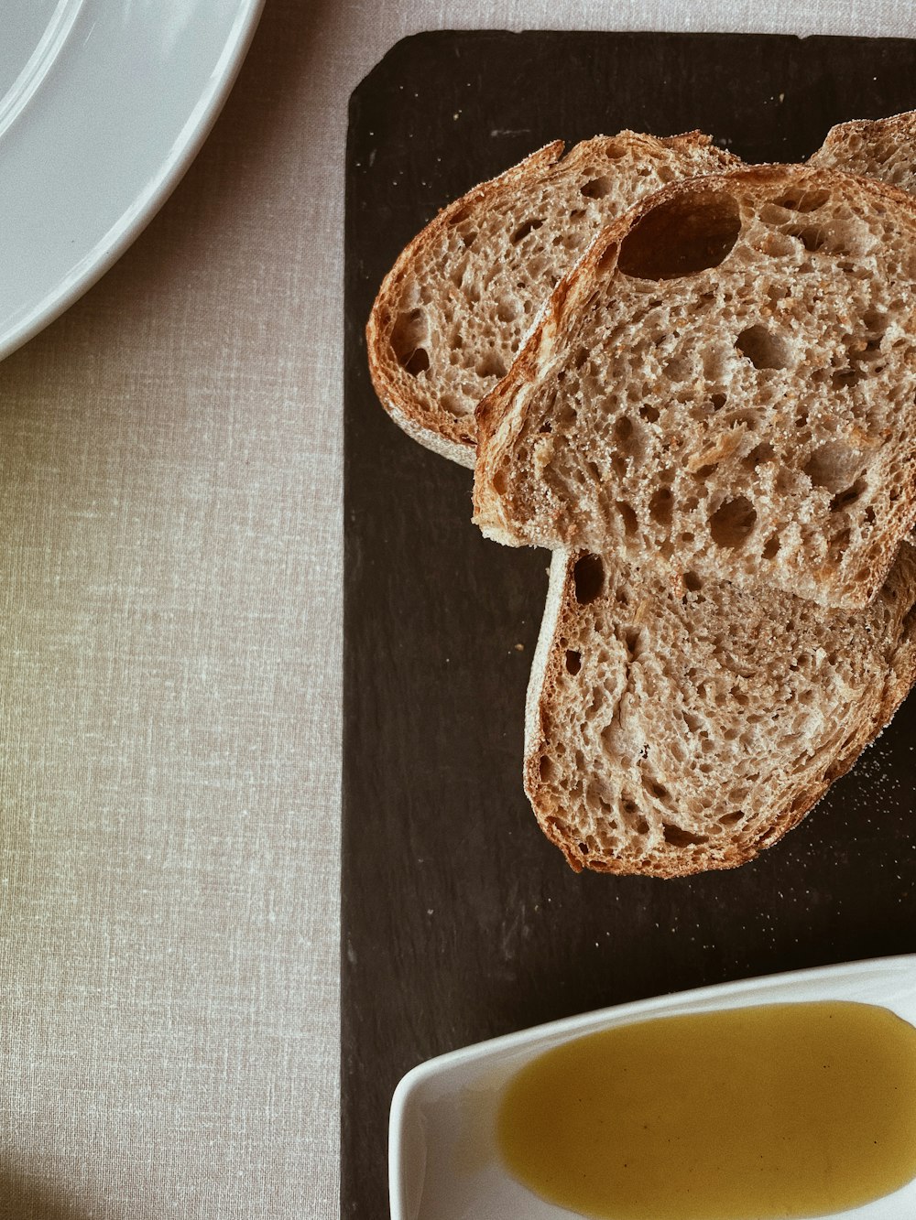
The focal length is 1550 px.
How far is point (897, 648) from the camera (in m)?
0.378
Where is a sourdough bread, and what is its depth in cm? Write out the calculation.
Position in the image: (502, 275)
Edge pixels: (381, 399), (692, 132)
Apparent size = sqrt((692 - 381)^2 + (399 - 132)^2) = 410 px
Physical size ≈ 10.3 cm
Distance from the camera = focal length * physical size / apparent size = 1550 * 10.3 / 410 = 38.9 cm
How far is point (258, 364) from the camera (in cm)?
41.5
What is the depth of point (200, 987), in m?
0.412
